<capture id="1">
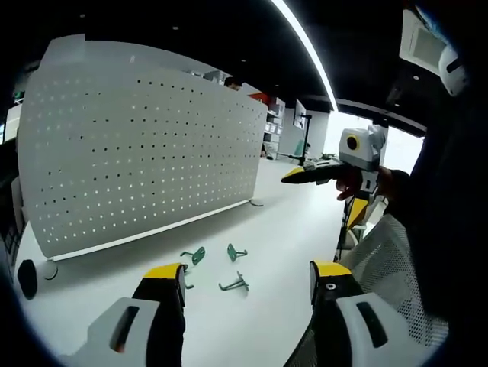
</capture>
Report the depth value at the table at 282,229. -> Roughly 45.4 cm
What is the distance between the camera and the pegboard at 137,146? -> Roughly 25.3 cm
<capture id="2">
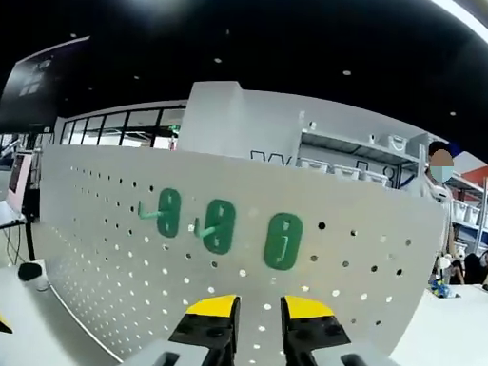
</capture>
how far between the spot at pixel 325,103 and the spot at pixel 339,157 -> Roughly 82.1 cm
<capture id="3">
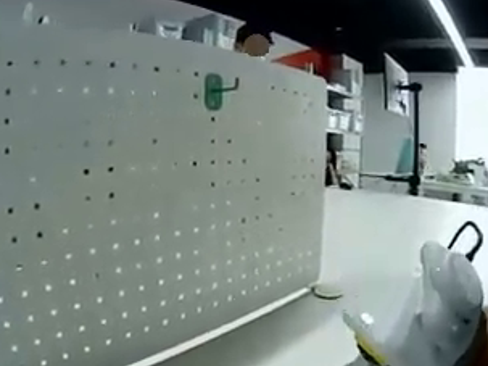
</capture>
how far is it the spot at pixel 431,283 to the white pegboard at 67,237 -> Roughly 29.5 cm
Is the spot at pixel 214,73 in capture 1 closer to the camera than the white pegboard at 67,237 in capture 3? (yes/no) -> No
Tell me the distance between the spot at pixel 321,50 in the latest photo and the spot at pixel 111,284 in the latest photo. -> Roughly 502.1 cm
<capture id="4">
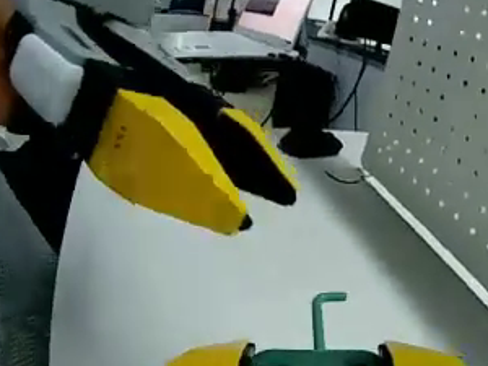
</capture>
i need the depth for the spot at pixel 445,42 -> Roughly 30.3 cm
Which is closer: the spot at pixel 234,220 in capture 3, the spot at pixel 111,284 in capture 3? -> The spot at pixel 111,284 in capture 3
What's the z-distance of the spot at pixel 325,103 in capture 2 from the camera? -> Roughly 253.4 cm
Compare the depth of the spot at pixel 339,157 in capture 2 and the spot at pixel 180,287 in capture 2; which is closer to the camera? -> The spot at pixel 180,287 in capture 2
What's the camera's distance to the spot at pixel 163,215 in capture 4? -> Roughly 34.1 cm
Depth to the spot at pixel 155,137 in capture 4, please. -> Roughly 8.3 cm
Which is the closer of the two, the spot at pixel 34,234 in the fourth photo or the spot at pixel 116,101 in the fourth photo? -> The spot at pixel 116,101 in the fourth photo
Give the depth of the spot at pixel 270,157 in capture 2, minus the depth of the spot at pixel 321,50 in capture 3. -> -208.3 cm
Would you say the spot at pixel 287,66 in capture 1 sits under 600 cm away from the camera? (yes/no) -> Yes
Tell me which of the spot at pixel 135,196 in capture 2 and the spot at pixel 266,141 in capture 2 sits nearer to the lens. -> The spot at pixel 135,196 in capture 2
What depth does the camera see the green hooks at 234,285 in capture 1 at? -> Roughly 24.6 cm
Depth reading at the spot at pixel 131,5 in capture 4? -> Roughly 15.3 cm
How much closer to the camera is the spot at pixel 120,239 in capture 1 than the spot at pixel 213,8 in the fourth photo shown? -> 388.5 cm
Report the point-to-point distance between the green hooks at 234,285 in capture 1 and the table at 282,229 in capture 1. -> Roughly 24.9 cm
